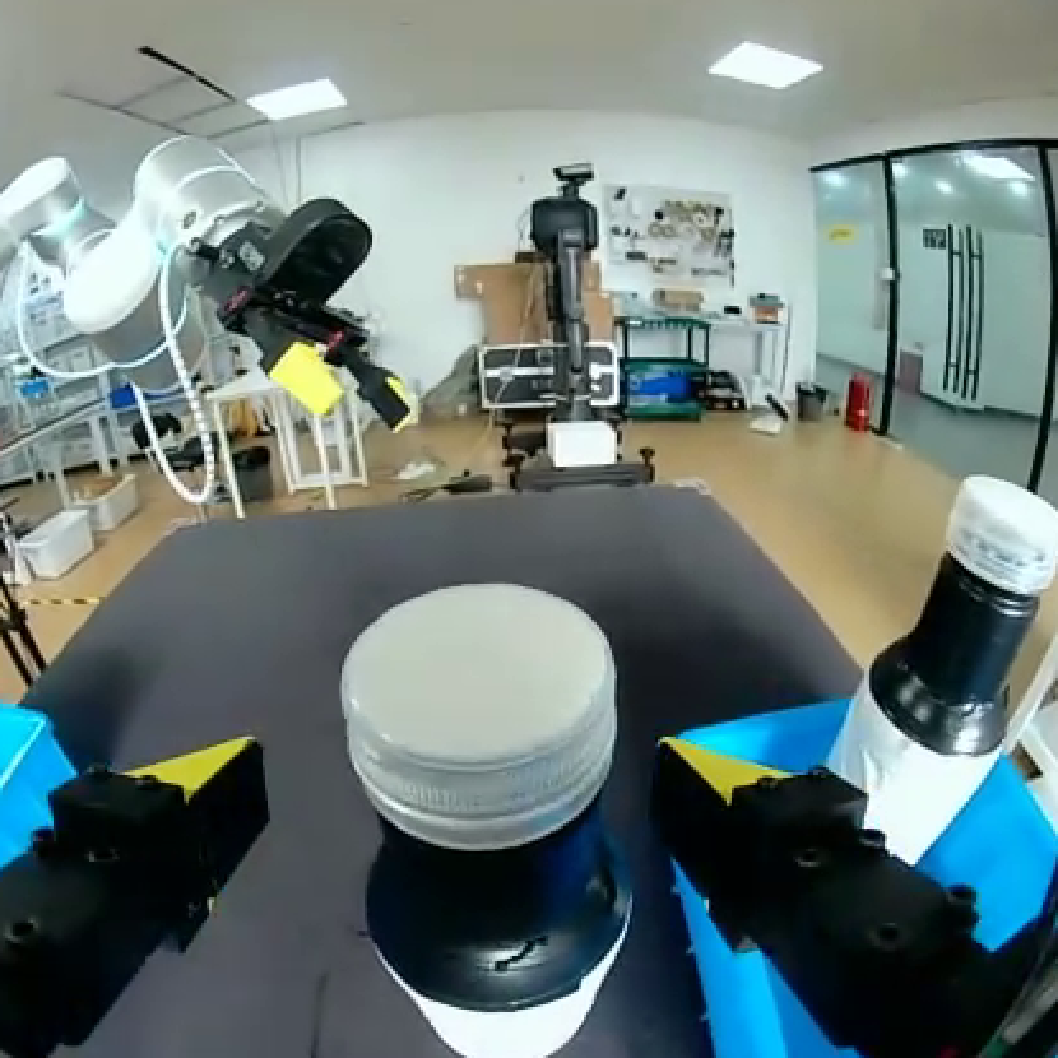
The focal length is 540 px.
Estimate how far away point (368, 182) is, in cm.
334.3
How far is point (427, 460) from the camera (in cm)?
315.4
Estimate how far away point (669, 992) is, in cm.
16.5
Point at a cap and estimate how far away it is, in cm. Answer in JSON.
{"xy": [480, 684], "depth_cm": 7.2}
